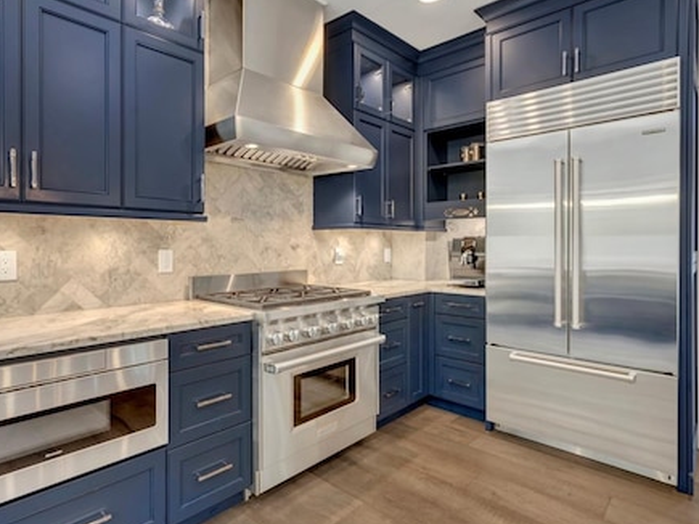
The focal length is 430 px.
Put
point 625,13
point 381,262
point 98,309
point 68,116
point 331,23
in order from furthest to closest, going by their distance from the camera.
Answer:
point 381,262 > point 331,23 > point 625,13 > point 98,309 > point 68,116

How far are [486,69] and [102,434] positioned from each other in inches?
125

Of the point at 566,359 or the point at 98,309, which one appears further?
the point at 566,359

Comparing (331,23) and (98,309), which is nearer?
(98,309)

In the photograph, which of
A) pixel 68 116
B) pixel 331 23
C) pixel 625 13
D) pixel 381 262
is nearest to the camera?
pixel 68 116

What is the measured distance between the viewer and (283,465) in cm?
227

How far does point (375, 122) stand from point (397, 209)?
0.72 metres

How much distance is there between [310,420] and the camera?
2.42m

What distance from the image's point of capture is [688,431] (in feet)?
8.03

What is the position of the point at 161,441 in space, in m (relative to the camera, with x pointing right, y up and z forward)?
(-0.81, -0.76, 1.78)

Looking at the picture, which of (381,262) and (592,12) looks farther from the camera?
(381,262)

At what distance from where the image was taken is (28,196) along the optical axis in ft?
5.29

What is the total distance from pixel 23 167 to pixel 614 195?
2.99 meters

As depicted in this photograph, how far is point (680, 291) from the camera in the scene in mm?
2425

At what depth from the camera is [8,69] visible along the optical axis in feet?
5.01

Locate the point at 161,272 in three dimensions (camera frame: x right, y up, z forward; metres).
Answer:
(-1.12, -0.06, 2.43)

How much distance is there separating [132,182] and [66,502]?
1.33m

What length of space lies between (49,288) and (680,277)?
3253 millimetres

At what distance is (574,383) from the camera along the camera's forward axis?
2.76 metres

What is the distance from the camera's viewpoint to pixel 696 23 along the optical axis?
96.0 inches

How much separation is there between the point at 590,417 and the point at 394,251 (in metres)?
2.08

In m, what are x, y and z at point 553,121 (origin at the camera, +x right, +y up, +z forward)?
(1.26, 0.89, 2.76)

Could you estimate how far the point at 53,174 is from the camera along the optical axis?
1676mm
